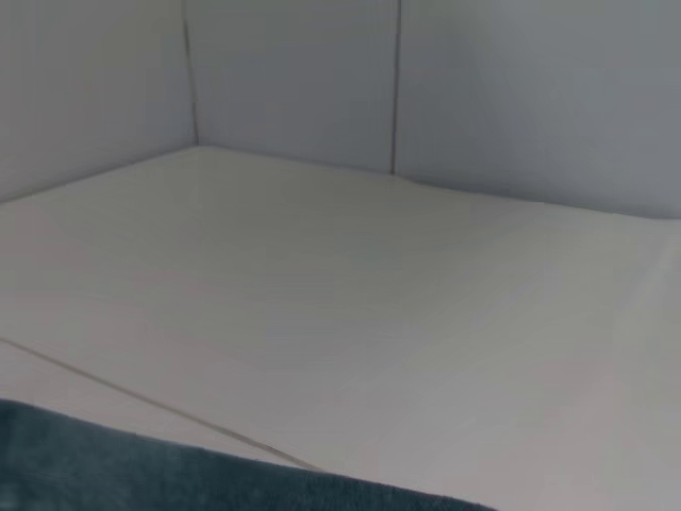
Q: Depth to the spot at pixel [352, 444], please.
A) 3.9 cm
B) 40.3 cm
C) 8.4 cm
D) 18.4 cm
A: B
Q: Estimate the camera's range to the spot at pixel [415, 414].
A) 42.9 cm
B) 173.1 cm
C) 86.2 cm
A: A
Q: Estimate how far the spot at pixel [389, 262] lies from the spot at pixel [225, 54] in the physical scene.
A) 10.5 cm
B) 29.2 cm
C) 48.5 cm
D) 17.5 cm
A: C
